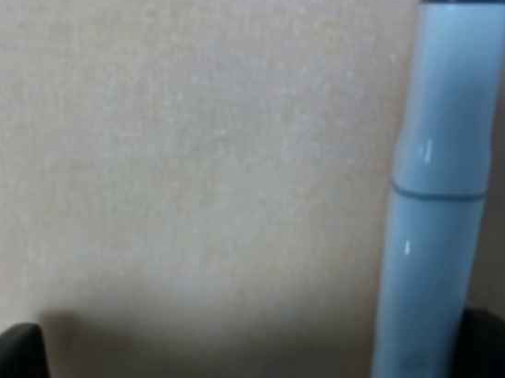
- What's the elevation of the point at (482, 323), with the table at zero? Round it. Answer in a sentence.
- The point at (482, 323) is 1 inch above the table.
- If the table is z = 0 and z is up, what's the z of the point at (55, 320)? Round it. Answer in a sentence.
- Relative to the table, the height of the point at (55, 320) is 0 inches.
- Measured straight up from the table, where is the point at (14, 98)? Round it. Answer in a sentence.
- Relative to the table, the height of the point at (14, 98) is 0 inches.
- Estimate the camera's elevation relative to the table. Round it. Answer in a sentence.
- The camera is 5 inches above the table.
